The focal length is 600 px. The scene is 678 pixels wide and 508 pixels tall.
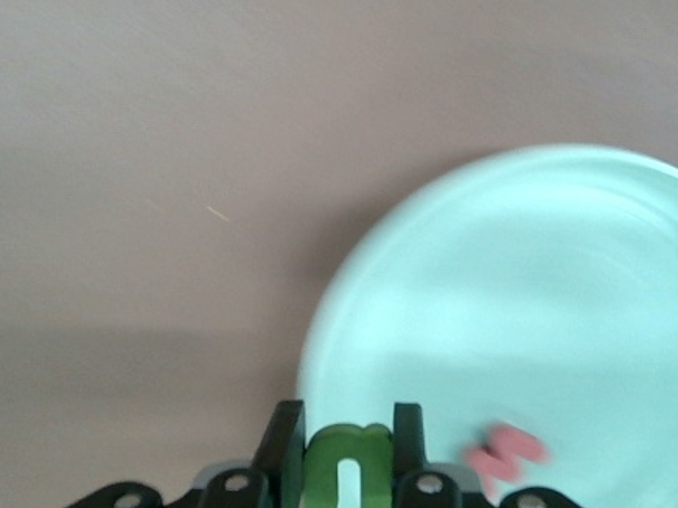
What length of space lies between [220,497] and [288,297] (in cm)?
12.9

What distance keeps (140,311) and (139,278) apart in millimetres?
13

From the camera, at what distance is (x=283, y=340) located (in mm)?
248

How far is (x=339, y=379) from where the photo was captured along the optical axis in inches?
9.22

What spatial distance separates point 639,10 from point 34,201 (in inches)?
9.62

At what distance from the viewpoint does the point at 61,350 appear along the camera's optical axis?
248 millimetres

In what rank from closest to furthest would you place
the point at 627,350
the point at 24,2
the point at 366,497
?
the point at 366,497
the point at 24,2
the point at 627,350

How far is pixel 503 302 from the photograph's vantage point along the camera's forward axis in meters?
0.240

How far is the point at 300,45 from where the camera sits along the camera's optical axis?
0.223m

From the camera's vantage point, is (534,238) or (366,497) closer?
(366,497)

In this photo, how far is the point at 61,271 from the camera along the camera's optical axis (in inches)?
9.49

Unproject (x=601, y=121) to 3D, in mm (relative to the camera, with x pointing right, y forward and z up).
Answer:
(105, 230, 53)

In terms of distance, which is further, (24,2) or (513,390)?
(513,390)

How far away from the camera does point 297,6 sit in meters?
0.221

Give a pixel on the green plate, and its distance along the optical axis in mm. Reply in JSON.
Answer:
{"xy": [638, 280], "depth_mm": 237}

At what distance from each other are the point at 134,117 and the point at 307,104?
0.064 m

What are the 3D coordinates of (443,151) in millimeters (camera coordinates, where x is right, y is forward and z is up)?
(41, 232, 40)

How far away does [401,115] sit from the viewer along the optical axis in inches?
9.01
